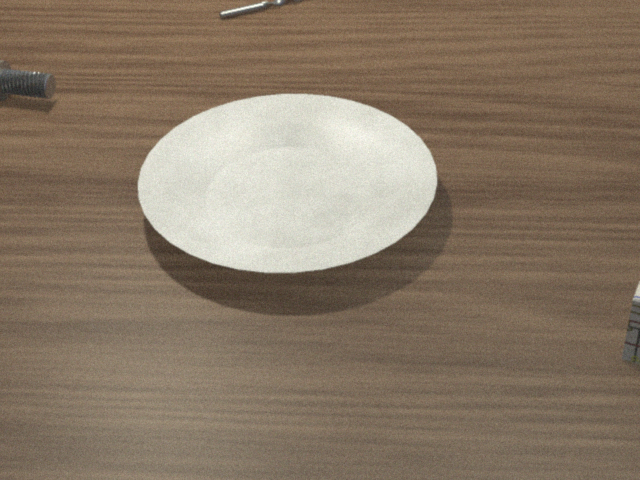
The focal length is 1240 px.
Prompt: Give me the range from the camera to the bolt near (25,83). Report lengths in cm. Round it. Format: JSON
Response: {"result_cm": 75}

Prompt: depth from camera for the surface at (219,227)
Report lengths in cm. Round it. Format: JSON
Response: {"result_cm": 66}

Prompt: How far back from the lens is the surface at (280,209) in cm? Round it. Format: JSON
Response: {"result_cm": 67}

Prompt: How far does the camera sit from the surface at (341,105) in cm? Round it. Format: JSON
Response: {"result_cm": 72}

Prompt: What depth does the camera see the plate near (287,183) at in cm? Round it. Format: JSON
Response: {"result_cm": 69}

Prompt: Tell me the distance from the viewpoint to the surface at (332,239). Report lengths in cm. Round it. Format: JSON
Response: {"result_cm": 65}

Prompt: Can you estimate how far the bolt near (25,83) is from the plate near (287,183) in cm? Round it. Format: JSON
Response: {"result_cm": 18}

